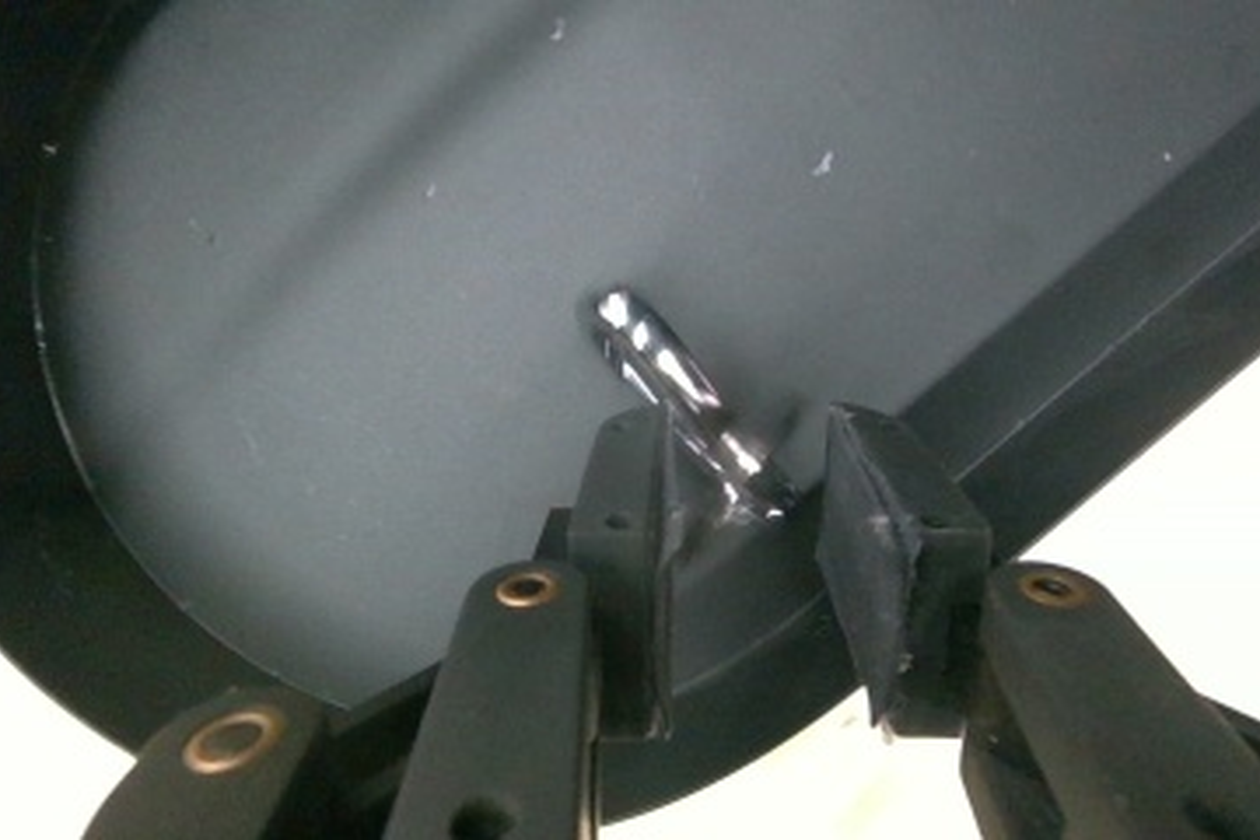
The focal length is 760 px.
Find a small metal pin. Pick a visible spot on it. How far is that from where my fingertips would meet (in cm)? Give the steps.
Where the fingertips would meet: pixel (740, 470), depth ≈ 11.4 cm
Small metal pin: pixel (645, 355), depth ≈ 12.5 cm
Ahead = object depth − fingertip depth = 12.5 − 11.4 = 1.1 cm
Right of the fingertips ≈ -1.5 cm
Down from the fingertips ≈ -1.8 cm
Straight-line distance = √(ahead² + right² + down²) = √(1.1² + (-1.5)² + (-1.8)²) = 2.6 cm
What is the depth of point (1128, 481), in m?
0.13
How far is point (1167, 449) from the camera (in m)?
0.13
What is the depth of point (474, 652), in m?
0.06
